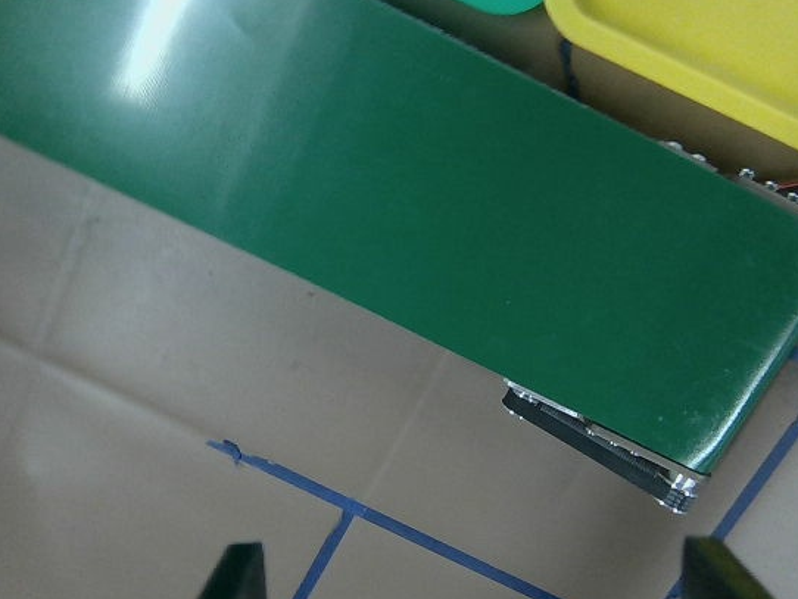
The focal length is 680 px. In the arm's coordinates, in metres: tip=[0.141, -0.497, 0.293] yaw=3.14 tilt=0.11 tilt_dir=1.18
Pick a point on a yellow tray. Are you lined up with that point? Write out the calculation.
Yellow tray: at (775, 40)
Spot straight below the gripper: (459, 337)
Offset right in the picture ≈ 0.187 m
Offset up in the picture ≈ 0.162 m
Picture right, in the arm's axes = (cos(yaw), sin(yaw)) = (cos(3.14), sin(3.14)) = (-1.000, 0.002)
Picture up, in the arm's axes = (-sin(yaw), cos(yaw)) = (-0.002, -1.000)
Move = offset right × picture right + offset up × picture up = 0.187 × (-1.000, 0.002) + 0.162 × (-0.002, -1.000) = (-0.187, -0.162) m
Goal = tip + move = (0.141, -0.497) + (-0.187, -0.162) = (-0.046, -0.659) m
Distance to move = √((-0.187)² + (-0.162)²) = 0.247 m
Lined up (within 0.02 m)? 0.247 ≥ 0.02, so no
